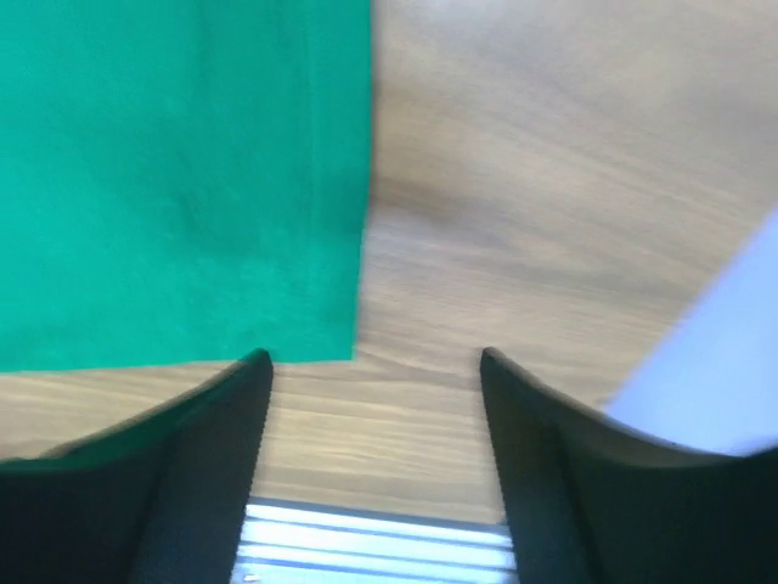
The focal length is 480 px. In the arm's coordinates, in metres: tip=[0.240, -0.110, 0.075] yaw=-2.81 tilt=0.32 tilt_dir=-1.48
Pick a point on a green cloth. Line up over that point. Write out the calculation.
Green cloth: at (185, 139)
Going straight down, the gripper lands at: (365, 266)
Offset right in the image ≈ -0.060 m
Offset up in the image ≈ 0.056 m
Image right, in the arm's axes = (cos(yaw), sin(yaw)) = (cos(-2.81), sin(-2.81)) = (-0.946, -0.326)
Image up, in the arm's axes = (-sin(yaw), cos(yaw)) = (0.326, -0.946)
Move = offset right · image right + offset up · image up = -0.060 · (-0.946, -0.326) + 0.056 · (0.326, -0.946) = (0.075, -0.033) m
Goal = tip + move = (0.240, -0.110) + (0.075, -0.033) = (0.315, -0.143) m
Length of the move = √(0.075² + (-0.033)²) = 0.082 m
Lined up already (within 0.02 m)? 0.082 ≥ 0.02, so no
